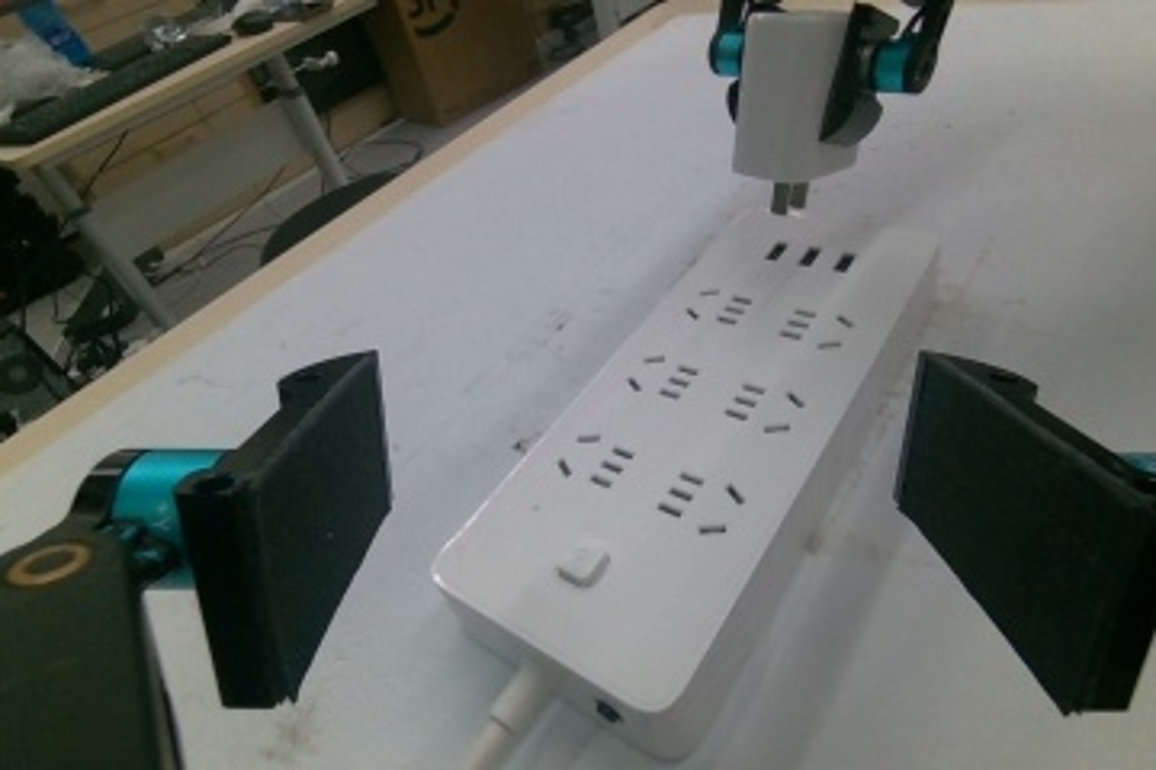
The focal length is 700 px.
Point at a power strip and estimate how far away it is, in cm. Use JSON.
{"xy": [618, 566], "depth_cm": 19.4}
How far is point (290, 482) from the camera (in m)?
0.07
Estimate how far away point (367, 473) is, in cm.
9.7
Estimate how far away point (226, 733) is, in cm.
21.8
